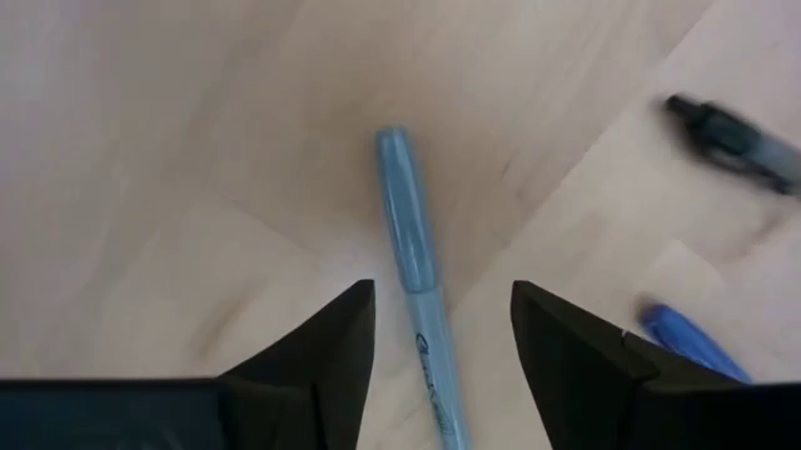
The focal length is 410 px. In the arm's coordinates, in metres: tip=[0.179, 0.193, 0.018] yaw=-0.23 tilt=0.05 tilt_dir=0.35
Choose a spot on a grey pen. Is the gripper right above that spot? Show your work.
Grey pen: pixel (413, 270)
Going straight down, the gripper lands at: (430, 254)
Gap right in the image: about -0.006 m
Gap up in the image: about -0.005 m
Image right, in the arm's axes = (cos(yaw), sin(yaw)) = (cos(-0.23), sin(-0.23)) = (0.974, -0.228)
Image up, in the arm's axes = (-sin(yaw), cos(yaw)) = (0.228, 0.974)
Move = gap right * image right + gap up * image up = -0.006 * (0.974, -0.228) + (-0.005) * (0.228, 0.974) = (-0.007, -0.004) m
New position = tip + move = (0.179, 0.193) + (-0.007, -0.004) = (0.172, 0.189) m
Length of the move = sqrt((-0.007)^2 + (-0.004)^2) = 0.008 m
Lined up (within 0.02 m)? 0.008 < 0.02, so yes
